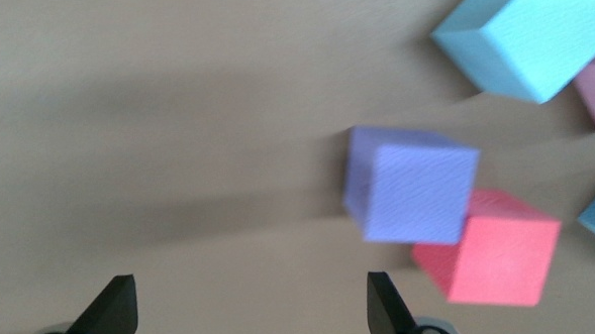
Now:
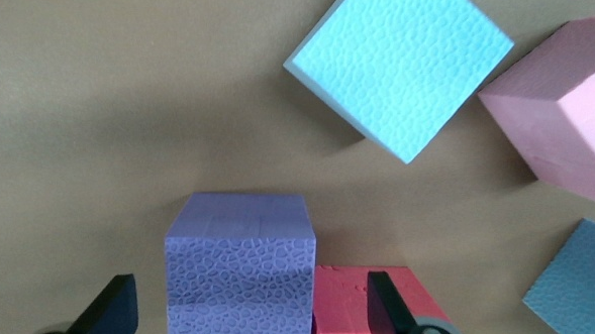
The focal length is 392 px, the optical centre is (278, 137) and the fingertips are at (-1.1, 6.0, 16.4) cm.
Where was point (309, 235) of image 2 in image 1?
[471, 150]
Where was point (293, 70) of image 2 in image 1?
[460, 36]
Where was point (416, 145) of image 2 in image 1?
[553, 90]
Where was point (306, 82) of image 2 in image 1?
[465, 46]
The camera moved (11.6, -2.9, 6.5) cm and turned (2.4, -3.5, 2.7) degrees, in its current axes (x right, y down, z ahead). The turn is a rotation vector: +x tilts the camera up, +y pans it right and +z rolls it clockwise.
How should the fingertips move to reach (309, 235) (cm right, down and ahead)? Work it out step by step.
In image 1: (471, 150)
Lens distortion: small
With the camera's turn undone = (471, 150) rotated by (-2.4, 3.5, -2.7) degrees = (503, 157)
Disparity in x = 503 - 309 = 194 px
Pixels from centre = 503 - 278 = 225 px
Depth = (focal length * move right - pixels from centre * move ahead) / disparity = (392 * 11.6 - 225 * 6.5) / 194 = (4547.2 - 1462.5) / 194 = 3084.7 / 194 = 15.9 cm
Right of the camera = (x - centre x) * depth / focal length = (309 - 278) * 15.9 / 392 = 1.3 cm
Down from the camera = (y - centre y) * depth / focal length = (235 - 137) * 15.9 / 392 = 4.0 cm
From the fingertips = (right, down, depth) - fingertips = (1.3, 4.0, 15.9) - (-1.1, 6.0, 16.4) = (2.4, -2.0, -0.5) cm
If I closed now, would that point be between the fingertips? no
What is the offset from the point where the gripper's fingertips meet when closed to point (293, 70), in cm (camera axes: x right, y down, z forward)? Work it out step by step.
In image 1: (460, 36)
Lens distortion: small
With the camera's turn undone = (460, 36) rotated by (-2.4, 3.5, -2.7) degrees = (483, 41)
Disparity in x = 483 - 293 = 190 px
Pixels from centre = 483 - 278 = 205 px
Depth = (focal length * move right - pixels from centre * move ahead) / disparity = (392 * 11.6 - 205 * 6.5) / 190 = (4547.2 - 1332.5) / 190 = 3214.7 / 190 = 16.9 cm
Right of the camera = (x - centre x) * depth / focal length = (293 - 278) * 16.9 / 392 = 0.6 cm
Down from the camera = (y - centre y) * depth / focal length = (70 - 137) * 16.9 / 392 = -2.9 cm
From the fingertips = (right, down, depth) - fingertips = (0.6, -2.9, 16.9) - (-1.1, 6.0, 16.4) = (1.7, -8.9, 0.5) cm
If I closed now, would that point be between the fingertips? no
